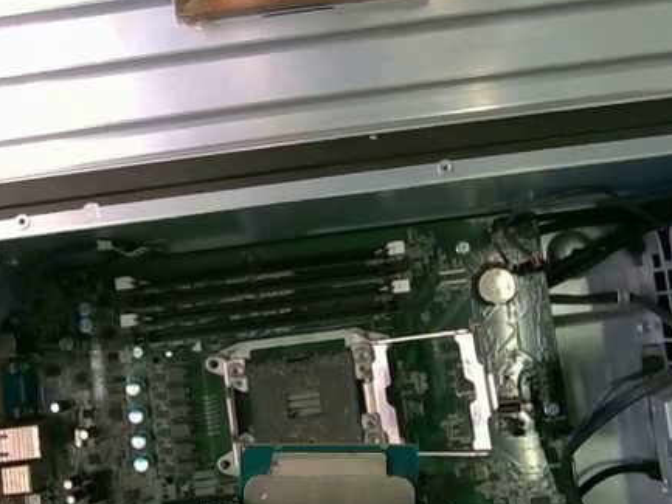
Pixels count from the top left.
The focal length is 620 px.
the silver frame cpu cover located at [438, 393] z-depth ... 13.4 inches
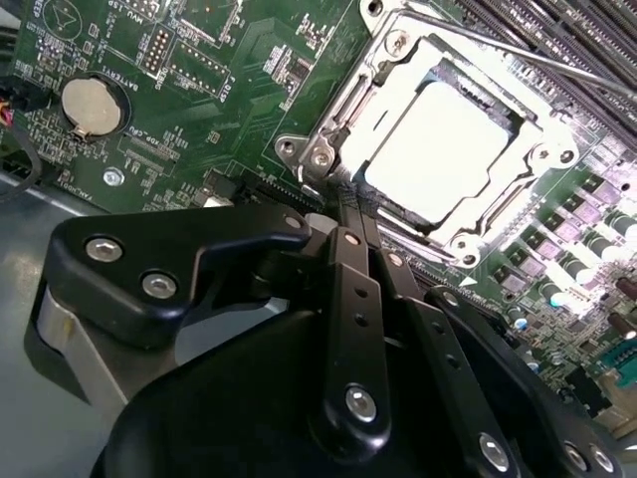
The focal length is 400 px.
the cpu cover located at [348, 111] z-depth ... 5.5 inches
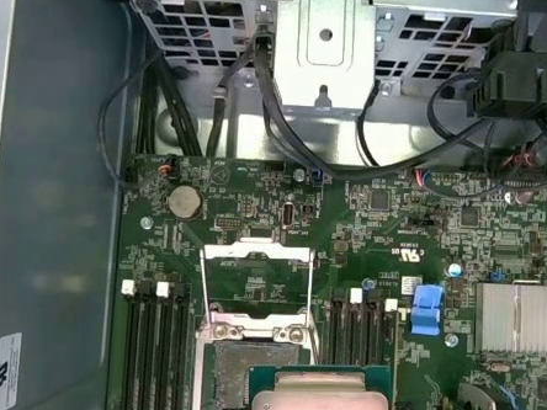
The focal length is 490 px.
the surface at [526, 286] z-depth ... 11.5 inches
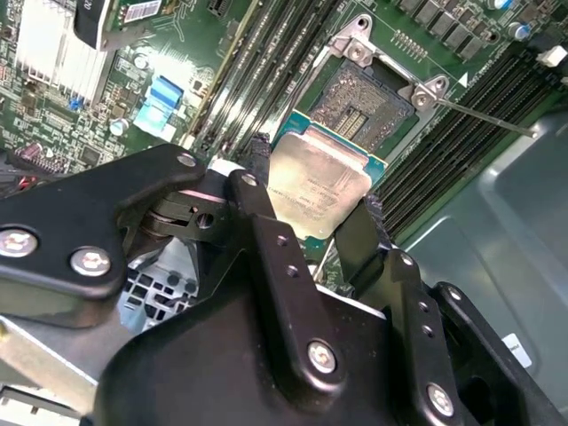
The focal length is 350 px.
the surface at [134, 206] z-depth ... 3.2 inches
